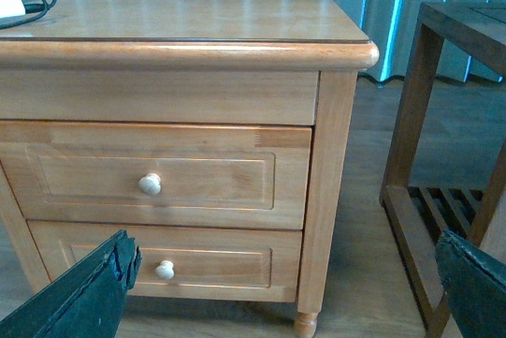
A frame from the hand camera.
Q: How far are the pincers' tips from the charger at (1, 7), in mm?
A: 431 millimetres
